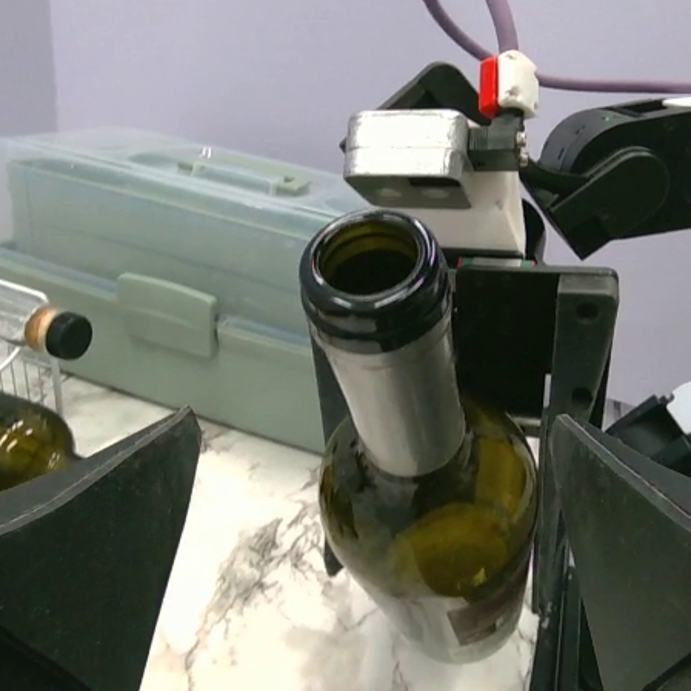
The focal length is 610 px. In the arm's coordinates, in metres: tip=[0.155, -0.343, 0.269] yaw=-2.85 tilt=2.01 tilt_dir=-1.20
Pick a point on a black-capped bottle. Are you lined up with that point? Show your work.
Black-capped bottle: pixel (428, 476)
Spot straight below the gripper: (372, 434)
Error right in the image ~ 0.017 m
Error up in the image ~ 0.005 m (measured in the arm's xy plane; from this camera angle, the point appears below the landing spot)
Image right, in the arm's axes = (cos(yaw), sin(yaw)) = (cos(-2.85), sin(-2.85)) = (-0.958, -0.287)
Image up, in the arm's axes = (-sin(yaw), cos(yaw)) = (0.287, -0.958)
Move = error right * image right + error up * image up = 0.017 * (-0.958, -0.287) + 0.005 * (0.287, -0.958) = (-0.015, -0.010) m
Target = tip + move = (0.155, -0.343) + (-0.015, -0.010) = (0.140, -0.353) m
Length of the move = sqrt((-0.015)**2 + (-0.010)**2) = 0.018 m
Lined up (within 0.02 m)? 0.018 < 0.02, so yes
